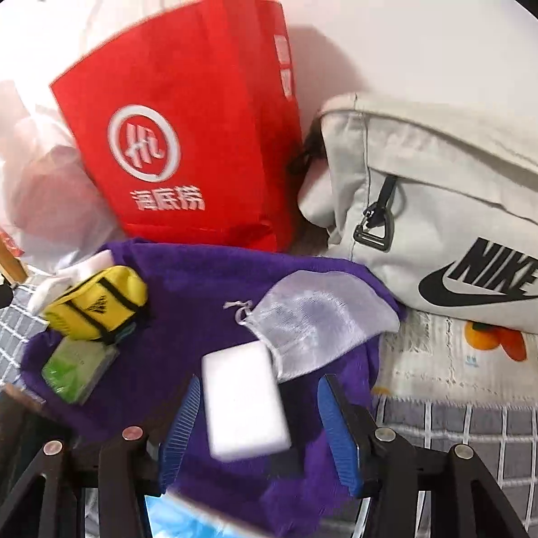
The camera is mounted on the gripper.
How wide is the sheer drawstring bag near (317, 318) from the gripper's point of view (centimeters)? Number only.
9

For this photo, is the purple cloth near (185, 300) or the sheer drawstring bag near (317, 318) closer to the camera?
sheer drawstring bag

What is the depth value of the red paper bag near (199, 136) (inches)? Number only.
8

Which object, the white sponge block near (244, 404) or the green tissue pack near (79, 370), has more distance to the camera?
green tissue pack

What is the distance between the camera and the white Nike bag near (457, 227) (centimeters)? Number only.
16

